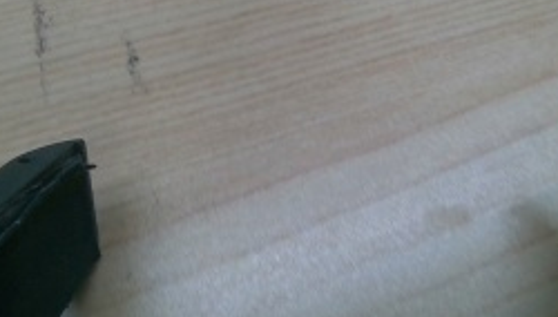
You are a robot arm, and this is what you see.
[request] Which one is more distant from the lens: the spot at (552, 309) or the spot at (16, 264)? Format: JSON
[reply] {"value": "spot at (552, 309)"}
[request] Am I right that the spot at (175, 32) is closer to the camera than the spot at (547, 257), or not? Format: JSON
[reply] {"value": false}
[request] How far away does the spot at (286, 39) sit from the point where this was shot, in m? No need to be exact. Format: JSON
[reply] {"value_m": 0.12}
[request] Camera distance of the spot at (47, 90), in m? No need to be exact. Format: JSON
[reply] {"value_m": 0.11}
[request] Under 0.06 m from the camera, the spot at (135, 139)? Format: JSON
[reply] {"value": false}
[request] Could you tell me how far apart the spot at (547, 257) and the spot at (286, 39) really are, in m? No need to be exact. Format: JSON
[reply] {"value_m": 0.07}
